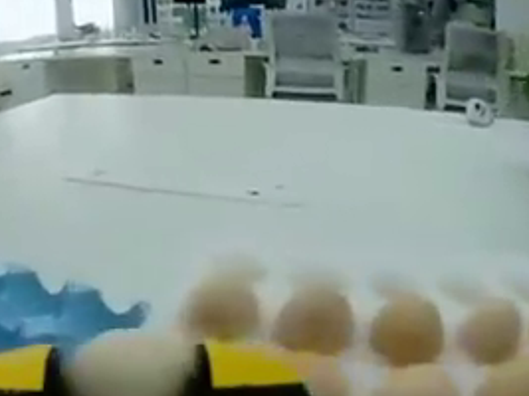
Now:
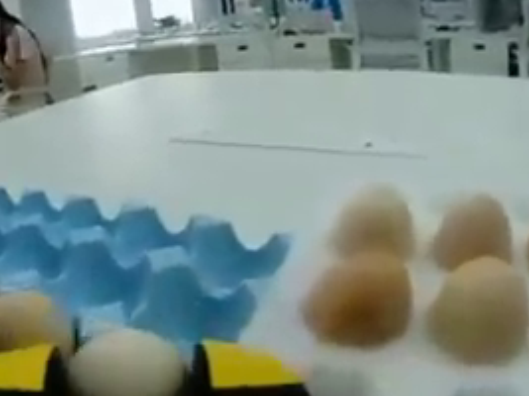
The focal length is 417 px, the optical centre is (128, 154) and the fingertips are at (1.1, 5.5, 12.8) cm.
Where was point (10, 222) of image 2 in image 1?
out of view
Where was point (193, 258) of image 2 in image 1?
[63, 323]
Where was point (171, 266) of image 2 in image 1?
[40, 336]
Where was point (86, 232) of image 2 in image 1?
out of view
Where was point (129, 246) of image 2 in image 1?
[13, 306]
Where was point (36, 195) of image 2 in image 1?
out of view
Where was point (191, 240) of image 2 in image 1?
[64, 304]
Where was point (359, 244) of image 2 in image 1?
[231, 312]
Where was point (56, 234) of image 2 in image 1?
out of view
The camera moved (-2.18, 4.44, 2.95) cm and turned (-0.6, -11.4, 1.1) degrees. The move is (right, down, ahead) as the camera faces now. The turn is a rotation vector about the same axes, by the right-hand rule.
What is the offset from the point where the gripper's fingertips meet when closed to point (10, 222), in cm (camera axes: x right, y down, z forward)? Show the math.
In image 1: out of view, so can't triangulate
Estimated depth ≈ 28.7 cm
Right of the camera ≈ -8.4 cm
Down from the camera ≈ 4.9 cm
Offset = (right, down, depth) − fingertips = (-8.4, 4.9, 28.7) − (1.1, 5.5, 12.8) = (-9.5, -0.6, 15.9) cm
Is that point where the fingertips would close? no
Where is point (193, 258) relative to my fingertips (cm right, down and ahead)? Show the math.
In image 1: (63, 323)
Lens distortion: too large to triangulate
Estimated depth ≈ 20.3 cm
Right of the camera ≈ 3.3 cm
Down from the camera ≈ 5.2 cm
Offset = (right, down, depth) − fingertips = (3.3, 5.2, 20.3) − (1.1, 5.5, 12.8) = (2.2, -0.3, 7.5) cm
Is that point where the fingertips would close? no
